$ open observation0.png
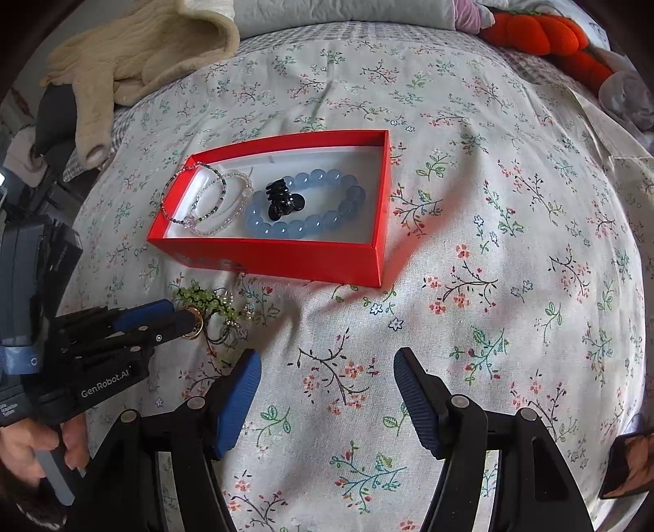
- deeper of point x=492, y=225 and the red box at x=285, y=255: Point x=492, y=225
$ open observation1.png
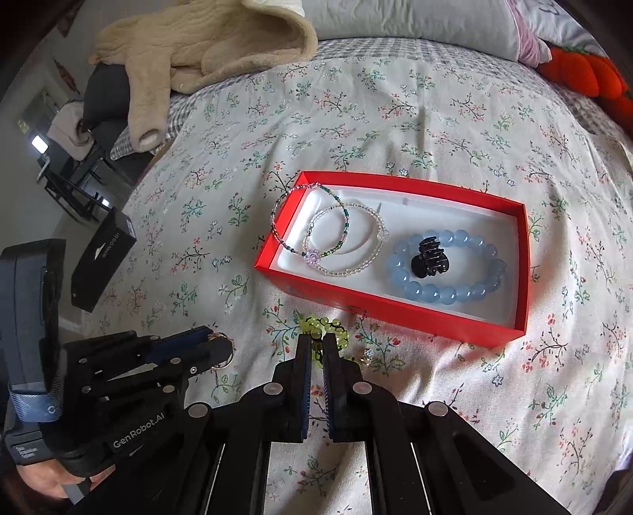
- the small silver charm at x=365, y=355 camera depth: 17.3 centimeters
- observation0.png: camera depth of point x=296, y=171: 16.8 centimeters
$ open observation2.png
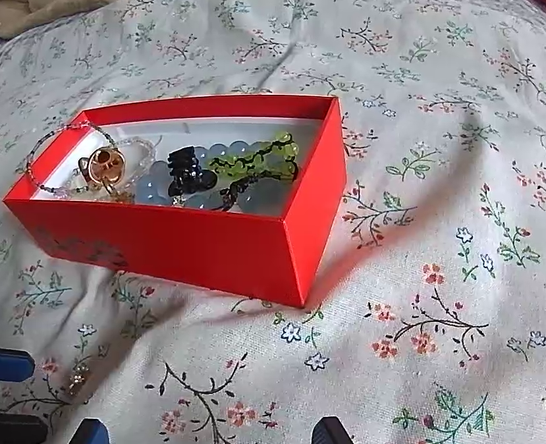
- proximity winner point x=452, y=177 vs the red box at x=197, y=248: The red box at x=197, y=248
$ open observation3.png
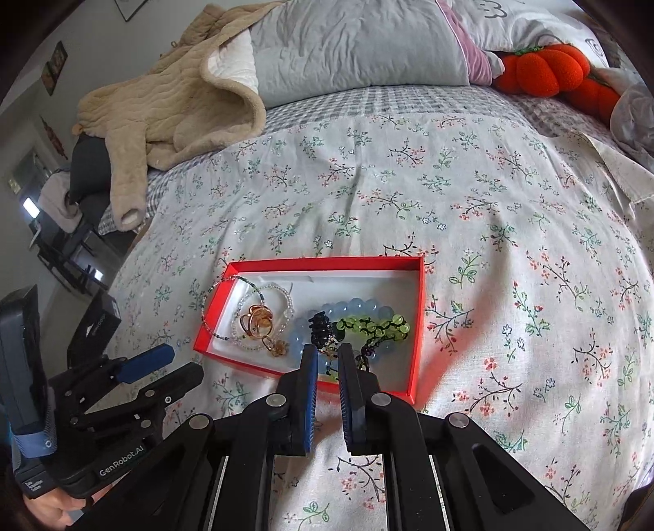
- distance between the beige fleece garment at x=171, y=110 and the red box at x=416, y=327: 103.2 centimeters
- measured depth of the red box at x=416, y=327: 14.0 centimeters
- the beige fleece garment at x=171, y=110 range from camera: 61.4 centimeters
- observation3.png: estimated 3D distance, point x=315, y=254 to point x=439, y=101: 40.2 centimeters
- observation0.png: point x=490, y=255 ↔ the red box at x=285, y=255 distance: 14.6 centimeters
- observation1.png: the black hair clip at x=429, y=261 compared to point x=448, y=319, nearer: Point x=448, y=319
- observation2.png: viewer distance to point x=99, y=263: 22.5 centimeters
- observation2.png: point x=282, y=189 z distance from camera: 17.5 centimeters
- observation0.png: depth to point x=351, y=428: 13.6 centimeters
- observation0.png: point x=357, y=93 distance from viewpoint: 26.0 centimeters
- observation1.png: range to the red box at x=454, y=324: 11.9 centimeters
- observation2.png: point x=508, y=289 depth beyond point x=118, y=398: 3.1 centimeters
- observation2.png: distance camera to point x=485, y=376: 15.1 centimeters
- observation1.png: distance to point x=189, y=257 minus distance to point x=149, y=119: -24.3 centimeters
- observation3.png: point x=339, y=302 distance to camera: 18.1 centimeters
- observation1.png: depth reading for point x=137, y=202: 37.1 centimeters
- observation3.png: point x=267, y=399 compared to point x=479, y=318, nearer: Point x=267, y=399
